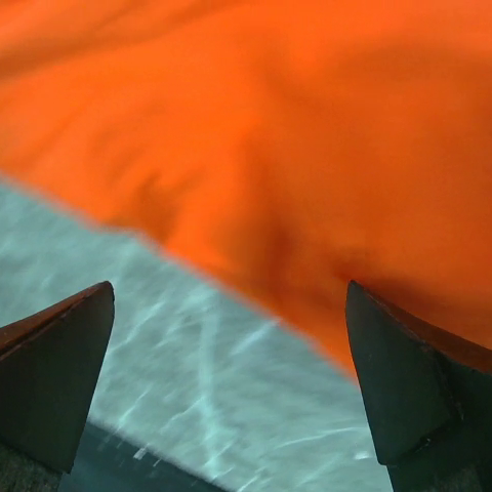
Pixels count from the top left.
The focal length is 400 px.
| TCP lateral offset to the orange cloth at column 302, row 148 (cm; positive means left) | -3 |
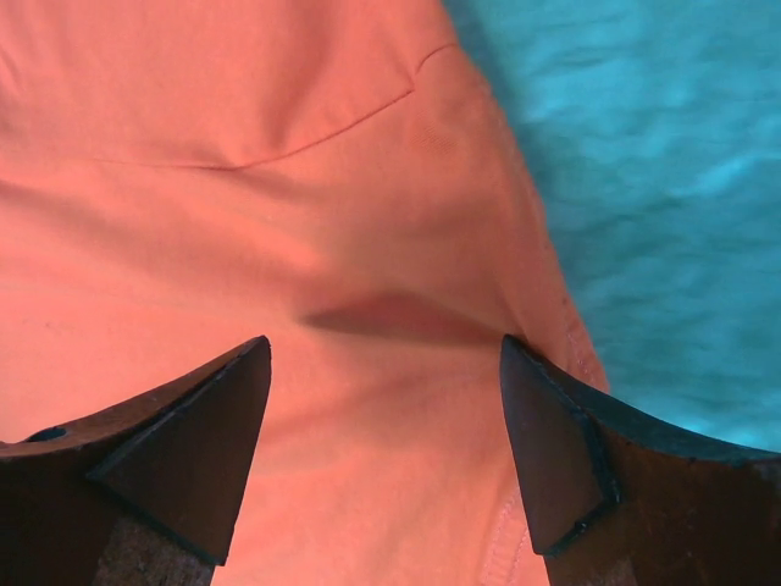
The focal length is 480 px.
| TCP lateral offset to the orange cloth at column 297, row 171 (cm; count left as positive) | +3 |
